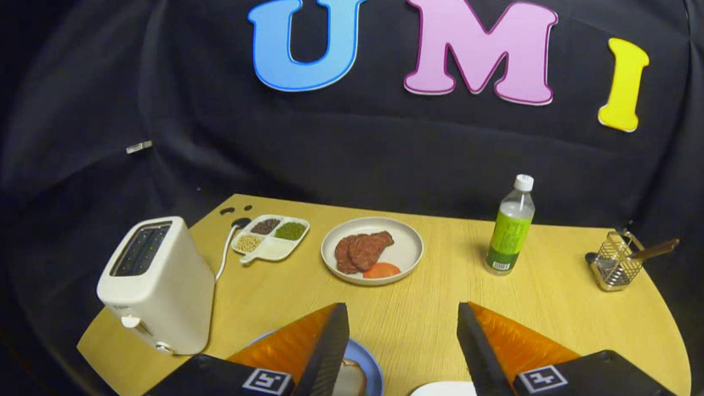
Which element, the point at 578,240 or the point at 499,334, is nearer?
the point at 499,334

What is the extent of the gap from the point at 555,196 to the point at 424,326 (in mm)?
527

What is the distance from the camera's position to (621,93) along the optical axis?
15.13 inches

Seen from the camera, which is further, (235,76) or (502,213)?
(235,76)

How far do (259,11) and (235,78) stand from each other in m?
0.231

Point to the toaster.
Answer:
[153,283]

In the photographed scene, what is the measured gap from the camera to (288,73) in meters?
0.629

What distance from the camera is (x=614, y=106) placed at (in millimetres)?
412

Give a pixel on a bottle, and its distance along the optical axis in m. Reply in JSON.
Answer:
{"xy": [510, 228], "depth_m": 0.393}

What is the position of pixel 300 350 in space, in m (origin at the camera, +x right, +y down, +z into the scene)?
(-0.024, 0.071, 0.097)

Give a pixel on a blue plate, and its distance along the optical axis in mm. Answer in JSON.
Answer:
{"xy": [371, 376], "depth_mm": 287}

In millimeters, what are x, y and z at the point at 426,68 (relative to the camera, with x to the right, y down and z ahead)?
(148, -326, 531)

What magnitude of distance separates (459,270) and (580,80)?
57.0 centimetres

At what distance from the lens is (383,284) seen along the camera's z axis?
463 mm

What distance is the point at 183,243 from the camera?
370 mm

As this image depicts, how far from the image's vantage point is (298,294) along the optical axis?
454 mm

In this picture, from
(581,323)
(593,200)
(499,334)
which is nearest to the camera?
(499,334)

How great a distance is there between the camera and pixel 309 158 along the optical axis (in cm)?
74.0

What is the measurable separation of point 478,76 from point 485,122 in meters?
0.123

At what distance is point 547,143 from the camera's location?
0.524m
